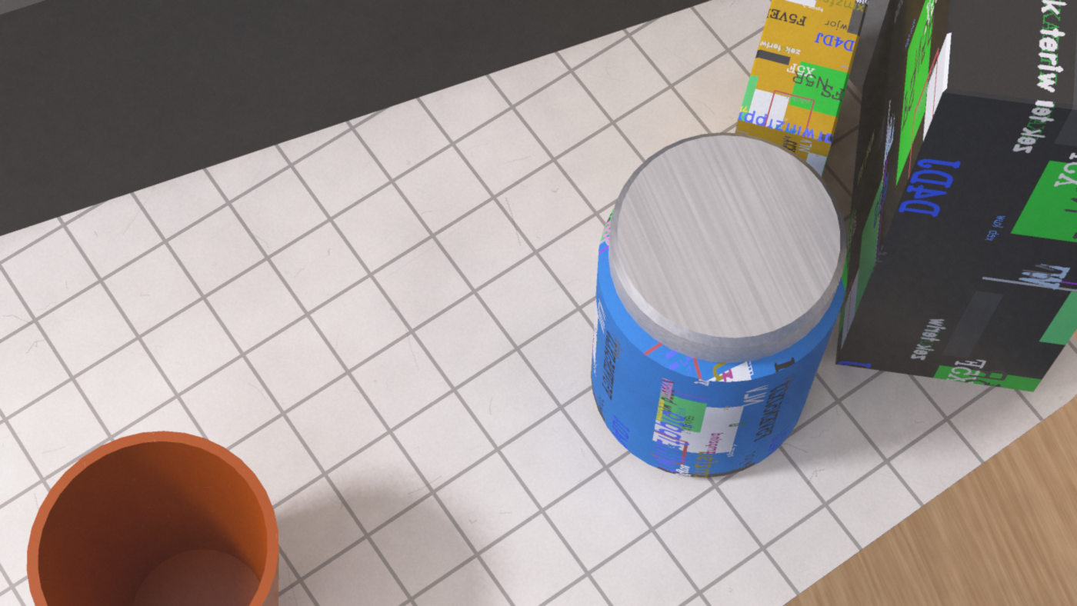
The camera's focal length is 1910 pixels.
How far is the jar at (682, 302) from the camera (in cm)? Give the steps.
Physical span ≈ 6.6 cm
Endpoints: (595, 297), (838, 313)
Apparent span = √((838 - 595)² + (313 - 297)²) = 244 px
Depth = focal length × physical span / apparent span = 1910 × 6.6 / 244 = 51.7 cm
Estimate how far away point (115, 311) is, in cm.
61.8
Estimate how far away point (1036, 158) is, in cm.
46.7
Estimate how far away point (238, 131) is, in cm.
62.4
